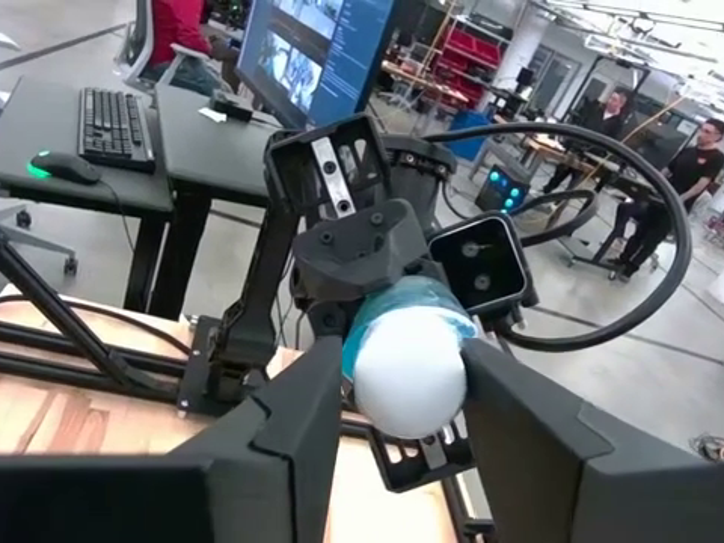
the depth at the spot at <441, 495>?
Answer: 2.5 feet
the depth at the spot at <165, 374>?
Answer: 2.4 feet
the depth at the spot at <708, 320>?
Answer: 17.4 feet
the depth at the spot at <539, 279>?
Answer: 14.3 feet
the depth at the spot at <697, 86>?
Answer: 17.2 feet
